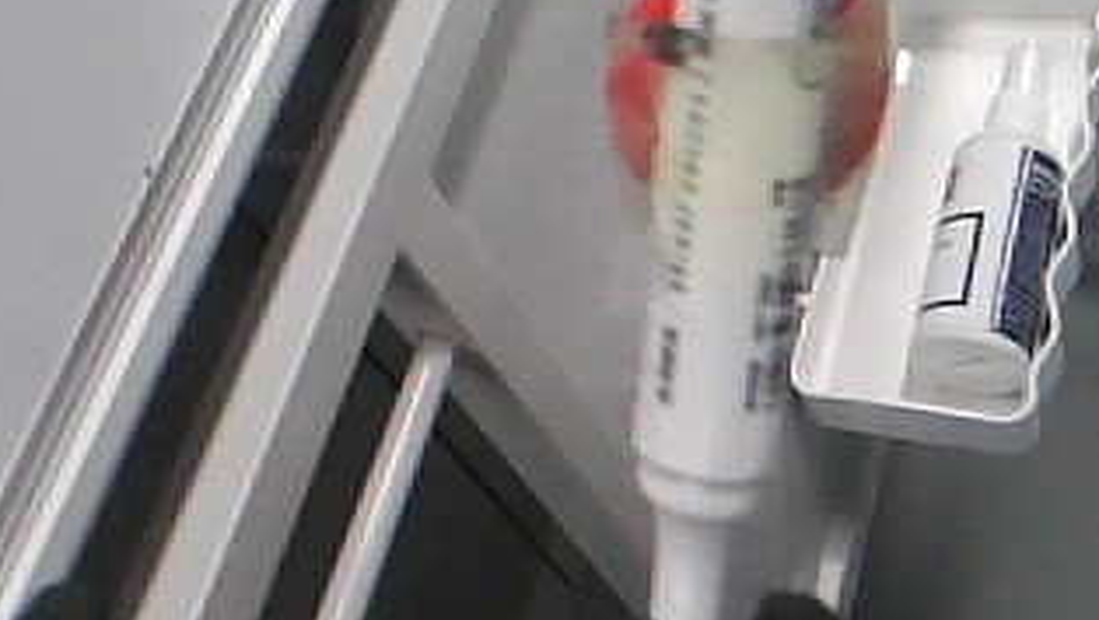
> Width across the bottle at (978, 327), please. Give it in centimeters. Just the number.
4.0
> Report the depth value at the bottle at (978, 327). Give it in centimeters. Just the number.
59.4
